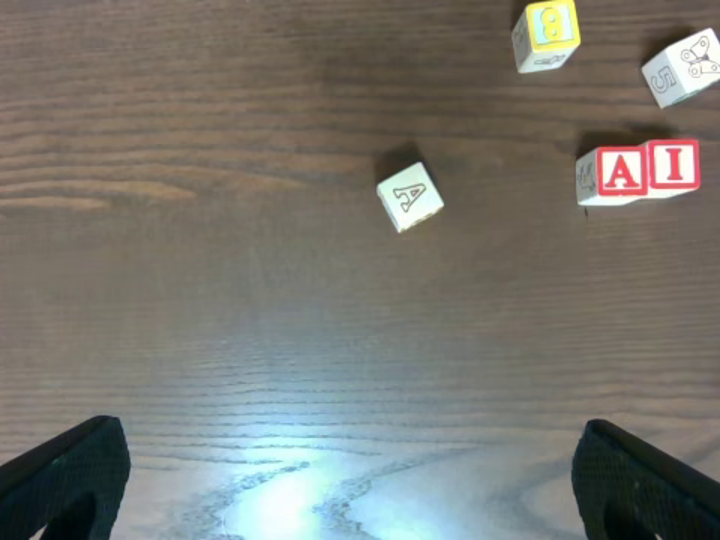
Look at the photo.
Query: What would you say the width of the white block at pixel (407, 192) is? Give it in m.
Result: 0.030m
